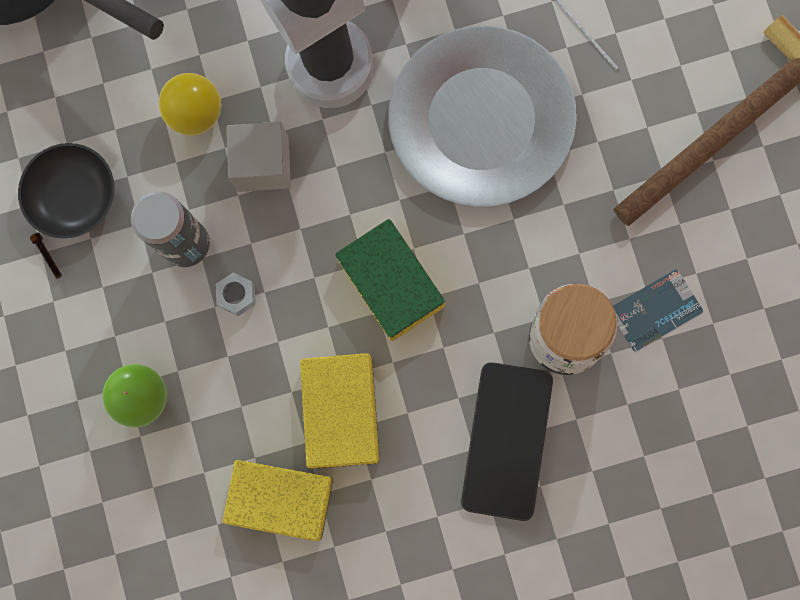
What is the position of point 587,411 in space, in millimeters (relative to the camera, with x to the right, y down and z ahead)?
(197, 117, 1282)

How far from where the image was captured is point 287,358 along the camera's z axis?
1.306 meters

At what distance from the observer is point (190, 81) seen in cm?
129.4

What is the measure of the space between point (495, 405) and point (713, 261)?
10.98 inches

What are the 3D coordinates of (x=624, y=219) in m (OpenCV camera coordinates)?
(0.238, -0.085, 1.295)

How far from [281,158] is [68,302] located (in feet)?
0.931

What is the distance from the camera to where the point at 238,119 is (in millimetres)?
1350

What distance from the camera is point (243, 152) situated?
128.3 centimetres

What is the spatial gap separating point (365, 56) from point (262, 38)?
0.128 metres

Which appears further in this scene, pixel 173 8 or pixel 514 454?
pixel 173 8

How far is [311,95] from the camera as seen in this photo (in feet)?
4.319

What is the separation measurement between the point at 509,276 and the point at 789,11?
425mm

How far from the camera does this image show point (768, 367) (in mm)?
1280

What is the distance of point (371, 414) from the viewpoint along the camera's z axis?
1261 millimetres

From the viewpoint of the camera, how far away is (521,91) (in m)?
1.335

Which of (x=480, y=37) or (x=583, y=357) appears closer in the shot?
(x=583, y=357)

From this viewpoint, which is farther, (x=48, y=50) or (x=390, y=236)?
(x=48, y=50)
